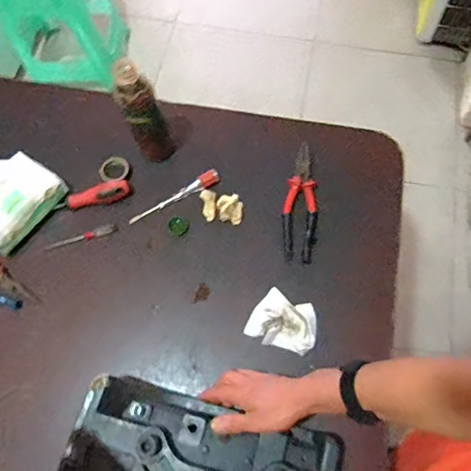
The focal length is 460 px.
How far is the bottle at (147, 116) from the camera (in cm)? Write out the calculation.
Edges: (117, 61), (166, 159)
True span across the line of sight ≈ 17.7 cm
Span in pixels = √((166 − 117)² + (159 − 61)²) = 110 px
Distance = focal length × true span ÷ span in pixels = 460 × 17.7 ÷ 110 = 74.0 cm
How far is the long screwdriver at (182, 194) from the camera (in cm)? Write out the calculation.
Edges: (129, 220), (219, 174)
True span across the line of sight ≈ 17.0 cm
Span in pixels = √((219 − 129)² + (220 − 174)²) = 101 px
Distance = focal length × true span ÷ span in pixels = 460 × 17.0 ÷ 101 = 77.4 cm
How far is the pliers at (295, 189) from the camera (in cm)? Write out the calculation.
Edges: (303, 143), (303, 263)
True span across the line of sight ≈ 20.3 cm
Span in pixels = 263 − 143 = 120 px
Distance = focal length × true span ÷ span in pixels = 460 × 20.3 ÷ 120 = 77.8 cm
